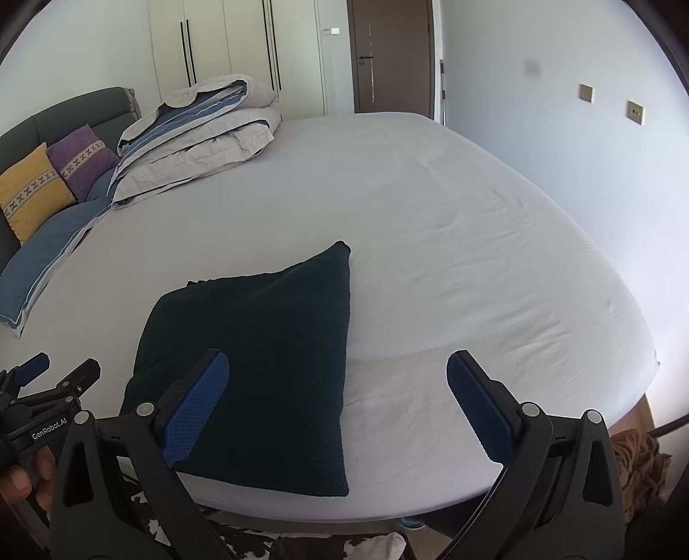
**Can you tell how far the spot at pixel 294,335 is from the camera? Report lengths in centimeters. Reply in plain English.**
The depth of the spot at pixel 294,335 is 31.1 centimeters.

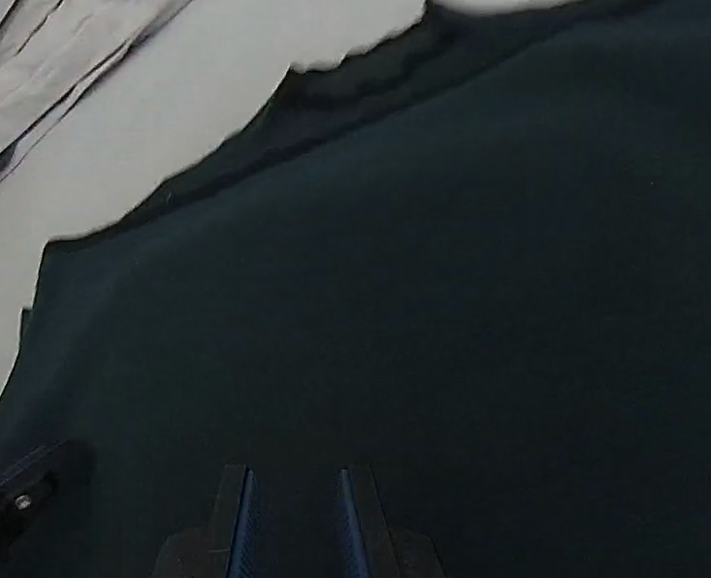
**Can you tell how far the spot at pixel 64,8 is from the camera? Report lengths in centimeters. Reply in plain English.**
The depth of the spot at pixel 64,8 is 59.4 centimeters.

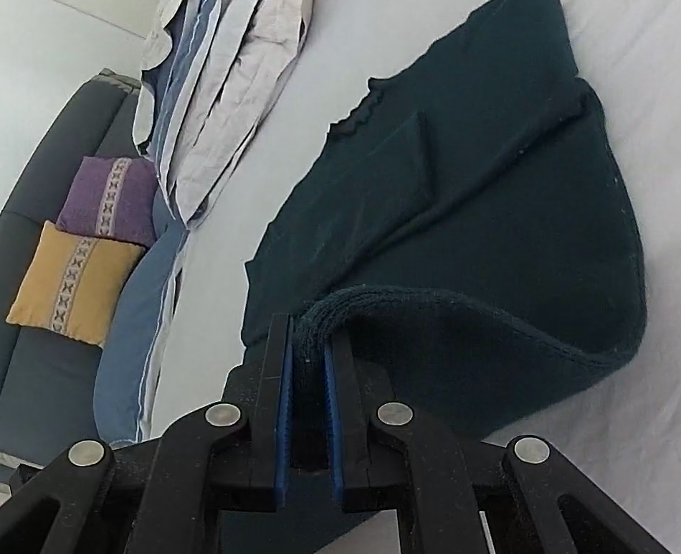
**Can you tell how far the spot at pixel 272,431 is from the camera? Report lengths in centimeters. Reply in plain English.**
The depth of the spot at pixel 272,431 is 8.2 centimeters.

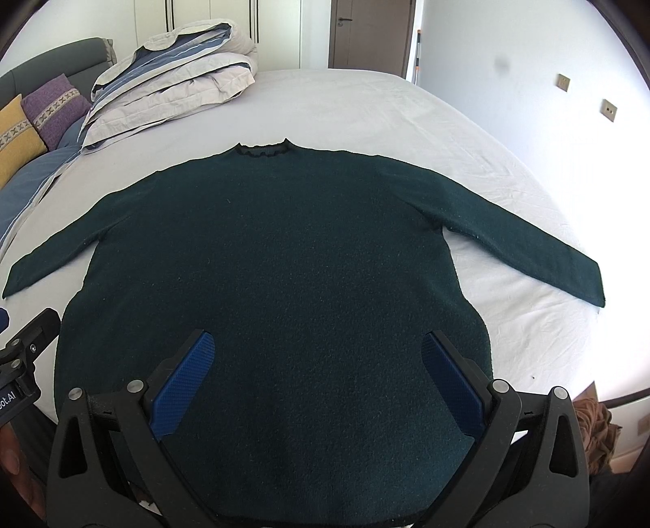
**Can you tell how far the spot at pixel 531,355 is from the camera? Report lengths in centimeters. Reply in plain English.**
The depth of the spot at pixel 531,355 is 20.3 centimeters.

